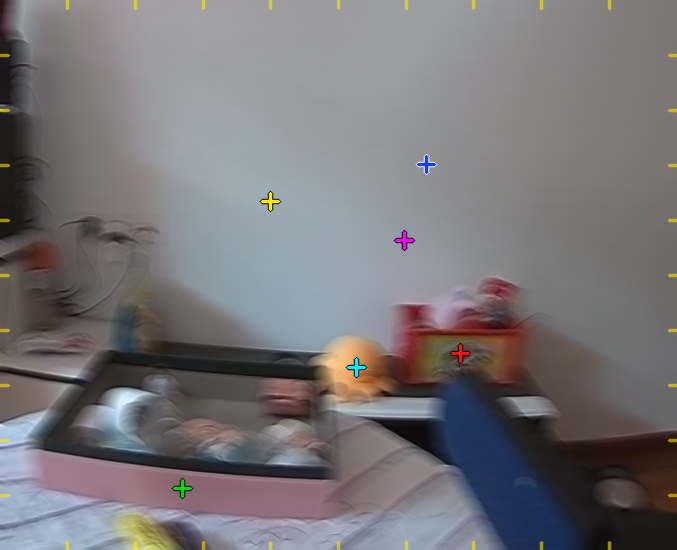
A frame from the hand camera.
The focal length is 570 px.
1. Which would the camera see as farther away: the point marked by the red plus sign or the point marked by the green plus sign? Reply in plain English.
It's the point marked by the red plus sign.
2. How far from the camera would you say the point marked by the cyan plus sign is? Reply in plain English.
I'd say 1.41 m.
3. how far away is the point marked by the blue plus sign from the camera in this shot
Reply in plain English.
It's about 1.61 m away.
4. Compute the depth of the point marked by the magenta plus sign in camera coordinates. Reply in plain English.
1.65 m.
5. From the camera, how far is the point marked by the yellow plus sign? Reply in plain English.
Close to 1.60 m.
